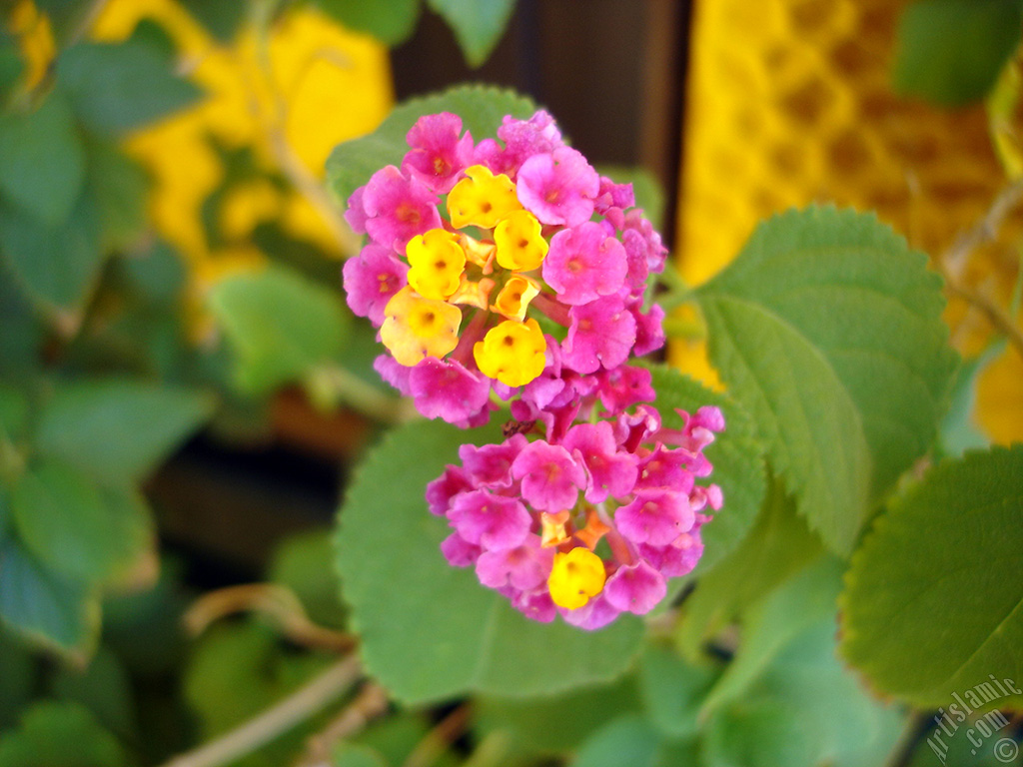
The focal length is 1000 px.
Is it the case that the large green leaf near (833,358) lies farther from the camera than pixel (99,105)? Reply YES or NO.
NO
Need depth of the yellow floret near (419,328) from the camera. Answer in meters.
0.087 meters
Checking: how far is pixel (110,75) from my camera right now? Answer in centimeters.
15.3 centimeters
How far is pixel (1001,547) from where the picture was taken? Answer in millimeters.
100 millimeters
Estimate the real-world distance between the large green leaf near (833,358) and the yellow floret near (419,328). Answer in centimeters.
4.8 centimeters
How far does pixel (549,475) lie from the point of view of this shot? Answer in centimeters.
8.8 centimeters
